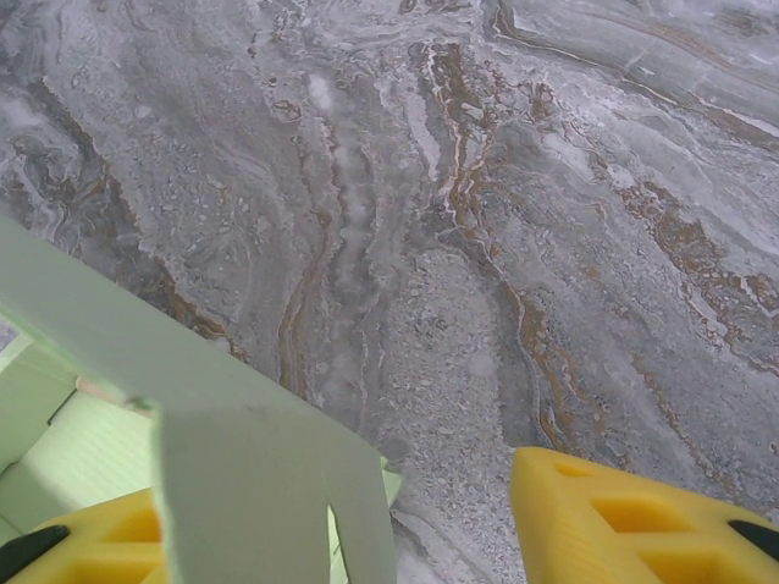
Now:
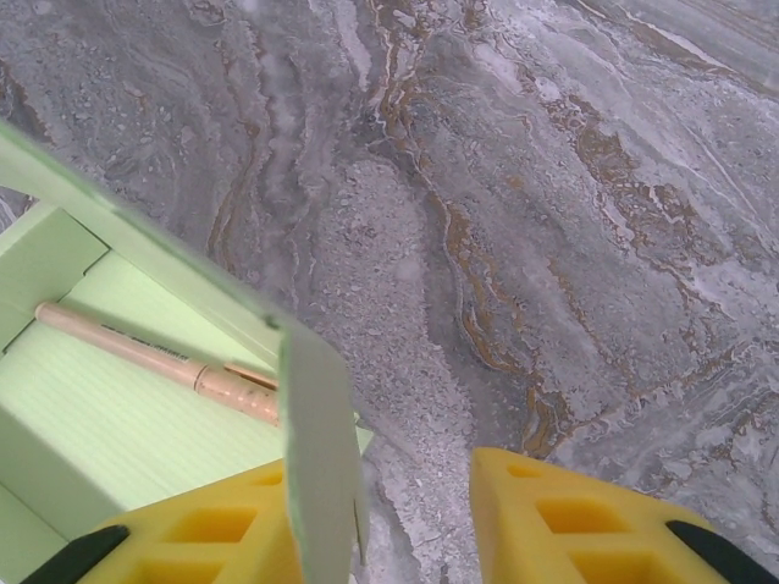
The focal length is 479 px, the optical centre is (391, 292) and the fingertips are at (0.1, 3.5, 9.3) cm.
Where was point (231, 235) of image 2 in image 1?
[301, 324]
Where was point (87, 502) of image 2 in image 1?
out of view
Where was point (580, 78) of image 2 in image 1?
[655, 165]
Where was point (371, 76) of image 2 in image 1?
[441, 166]
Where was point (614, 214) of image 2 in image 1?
[703, 306]
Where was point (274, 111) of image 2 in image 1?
[345, 201]
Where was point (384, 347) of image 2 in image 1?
[456, 448]
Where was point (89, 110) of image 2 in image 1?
[175, 202]
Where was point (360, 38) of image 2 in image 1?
[430, 130]
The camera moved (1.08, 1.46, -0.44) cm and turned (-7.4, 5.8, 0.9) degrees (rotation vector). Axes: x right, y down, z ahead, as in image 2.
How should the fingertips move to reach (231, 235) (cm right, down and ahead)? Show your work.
Match in image 1: (301, 324)
Lens distortion: small
With the camera's turn undone = (301, 324) rotated by (7.4, -5.8, -0.9) degrees = (250, 264)
Disparity in y = 264 − 235 = 29 px
Pixels from centre = 264 − 292 = -28 px
Depth = (focal length × move down − pixels from centre × move ahead) ÷ disparity = (479 × 1.46 − (-28) × (-0.44)) ÷ 29 = (699.34 − 12.32) ÷ 29 = 687.02 ÷ 29 = 23.7 cm
Right of the camera = (x − centre x) × depth ÷ focal length = (231 − 391) × 23.7 ÷ 479 = -7.9 cm
Down from the camera = (y − centre y) × depth ÷ focal length = (235 − 292) × 23.7 ÷ 479 = -2.8 cm
Offset = (right, down, depth) − fingertips = (-7.9, -2.8, 23.7) − (0.1, 3.5, 9.3) = (-8.0, -6.3, 14.4) cm
Between the fingers? no
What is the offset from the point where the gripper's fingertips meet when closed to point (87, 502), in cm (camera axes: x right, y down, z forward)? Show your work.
Match in image 1: out of view, so can't triangulate
Estimated depth ≈ 19.2 cm
Right of the camera ≈ -12.4 cm
Down from the camera ≈ 8.6 cm
Offset = (right, down, depth) − fingertips = (-12.4, 8.6, 19.2) − (0.1, 3.5, 9.3) = (-12.5, 5.1, 9.9) cm
Between the fingers? no
